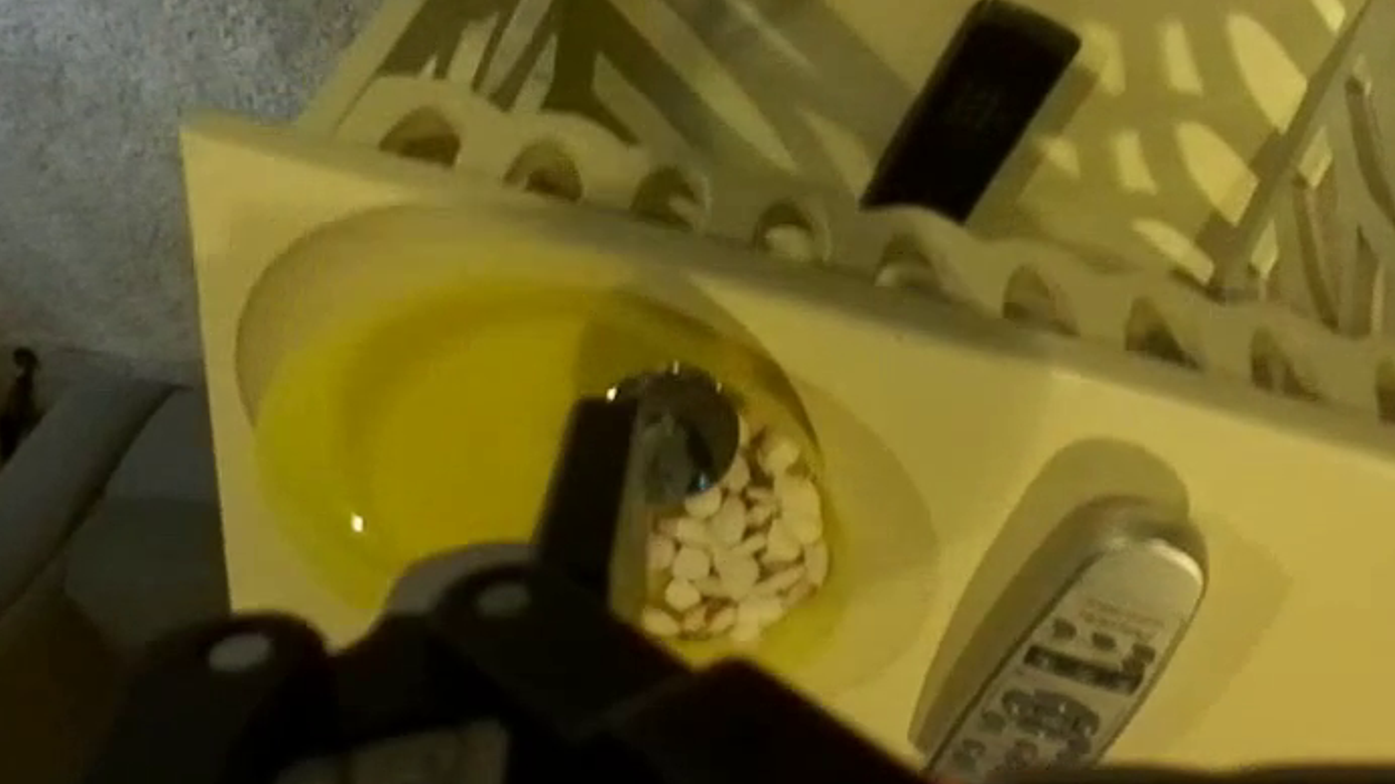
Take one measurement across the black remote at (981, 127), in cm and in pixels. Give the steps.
True size ≈ 5.3 cm
Edge pixels: (924, 91), (1013, 147)
Apparent size = sqrt((1013 - 924)^2 + (147 - 91)^2) = 105 px
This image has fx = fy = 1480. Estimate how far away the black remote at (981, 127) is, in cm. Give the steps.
Distance = focal length * true size / apparent size = 1480 * 5.3 / 105 = 74.7 cm
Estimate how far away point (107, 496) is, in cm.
202.7
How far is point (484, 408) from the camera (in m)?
0.442
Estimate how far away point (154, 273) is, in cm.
217.0
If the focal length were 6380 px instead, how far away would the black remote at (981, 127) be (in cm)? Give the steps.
Distance = focal length * true size / apparent size = 6380 * 5.3 / 105 = 322.0 cm
